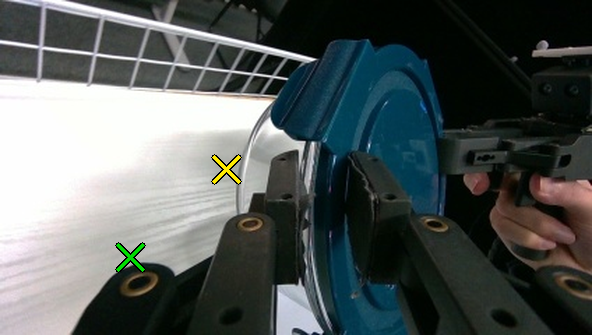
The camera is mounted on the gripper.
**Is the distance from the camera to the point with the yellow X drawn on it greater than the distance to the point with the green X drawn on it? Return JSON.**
{"answer": true}

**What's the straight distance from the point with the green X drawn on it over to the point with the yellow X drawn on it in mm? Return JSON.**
{"answer_mm": 194}

